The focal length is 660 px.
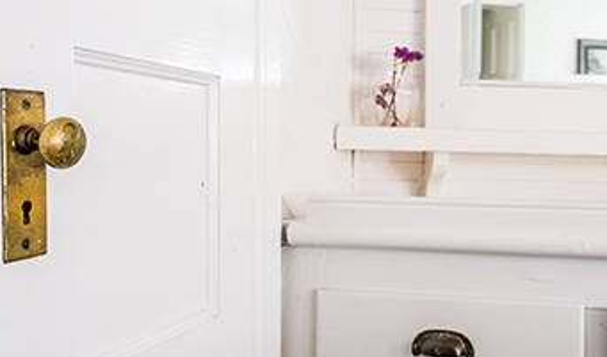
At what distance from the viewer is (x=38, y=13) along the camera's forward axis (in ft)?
1.98

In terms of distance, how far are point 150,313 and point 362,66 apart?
915 millimetres

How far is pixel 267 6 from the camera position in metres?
1.04

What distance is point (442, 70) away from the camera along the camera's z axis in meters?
1.49

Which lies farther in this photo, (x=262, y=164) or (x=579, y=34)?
(x=579, y=34)

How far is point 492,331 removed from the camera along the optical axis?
100cm

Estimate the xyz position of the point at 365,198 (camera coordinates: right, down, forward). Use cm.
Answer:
(10, 3, 107)

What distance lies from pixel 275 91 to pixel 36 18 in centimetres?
51

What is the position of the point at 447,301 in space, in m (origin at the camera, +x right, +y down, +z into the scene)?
(0.23, 0.19, 1.02)

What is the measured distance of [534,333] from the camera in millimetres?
974

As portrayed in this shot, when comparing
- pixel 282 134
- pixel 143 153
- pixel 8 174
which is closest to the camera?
pixel 8 174

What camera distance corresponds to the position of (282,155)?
1.13 m

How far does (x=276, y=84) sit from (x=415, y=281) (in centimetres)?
39

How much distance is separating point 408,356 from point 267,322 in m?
0.23

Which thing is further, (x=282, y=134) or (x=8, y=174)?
(x=282, y=134)

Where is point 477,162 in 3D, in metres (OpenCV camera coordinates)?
(0.41, -0.04, 1.52)

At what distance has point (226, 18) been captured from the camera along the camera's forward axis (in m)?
0.93

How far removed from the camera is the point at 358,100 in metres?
1.55

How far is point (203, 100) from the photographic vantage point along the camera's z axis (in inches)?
35.3

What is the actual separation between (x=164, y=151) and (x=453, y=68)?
0.87 m

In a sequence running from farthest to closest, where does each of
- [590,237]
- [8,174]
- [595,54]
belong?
[595,54] → [590,237] → [8,174]

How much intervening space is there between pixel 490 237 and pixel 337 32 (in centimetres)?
68

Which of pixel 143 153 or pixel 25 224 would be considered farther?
pixel 143 153
